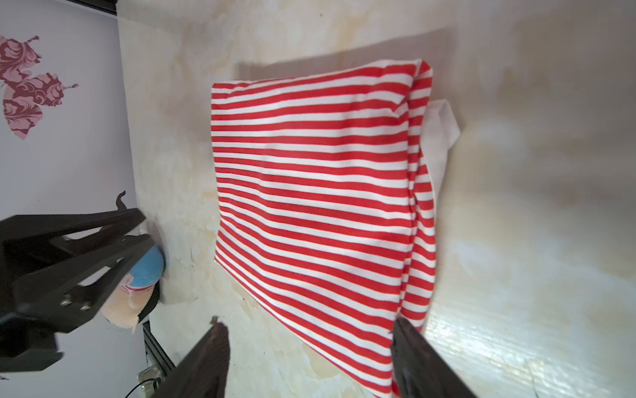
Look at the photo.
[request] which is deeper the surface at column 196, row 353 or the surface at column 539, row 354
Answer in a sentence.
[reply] Between the surface at column 196, row 353 and the surface at column 539, row 354, the object deeper in the scene is the surface at column 539, row 354.
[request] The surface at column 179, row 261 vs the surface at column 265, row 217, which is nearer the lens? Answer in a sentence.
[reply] Comparing the surface at column 179, row 261 with the surface at column 265, row 217, the nearer to the camera is the surface at column 265, row 217.
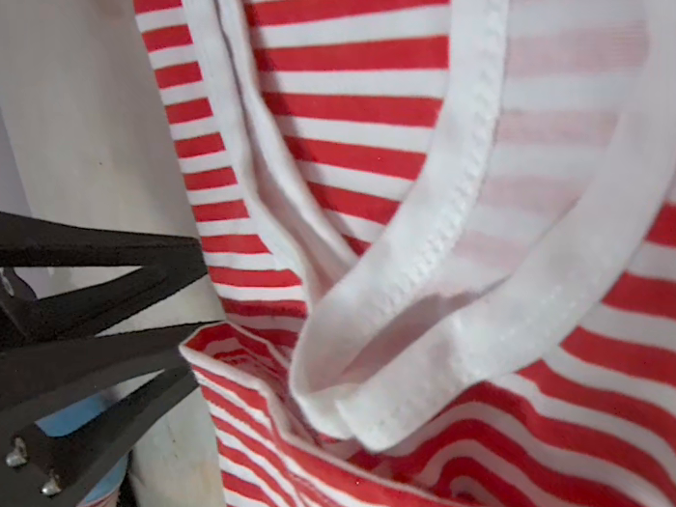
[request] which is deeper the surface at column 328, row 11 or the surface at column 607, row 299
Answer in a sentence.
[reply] Between the surface at column 328, row 11 and the surface at column 607, row 299, the object deeper in the scene is the surface at column 328, row 11.
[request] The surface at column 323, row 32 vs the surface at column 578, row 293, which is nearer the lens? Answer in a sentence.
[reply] Comparing the surface at column 323, row 32 with the surface at column 578, row 293, the nearer to the camera is the surface at column 578, row 293.
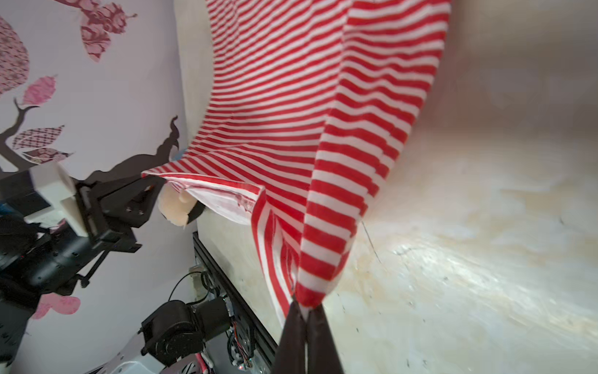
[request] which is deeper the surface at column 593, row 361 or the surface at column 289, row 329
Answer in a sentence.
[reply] Between the surface at column 593, row 361 and the surface at column 289, row 329, the object deeper in the scene is the surface at column 593, row 361.
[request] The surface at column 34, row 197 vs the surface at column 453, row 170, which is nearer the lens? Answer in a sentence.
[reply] Comparing the surface at column 34, row 197 with the surface at column 453, row 170, the nearer to the camera is the surface at column 453, row 170.
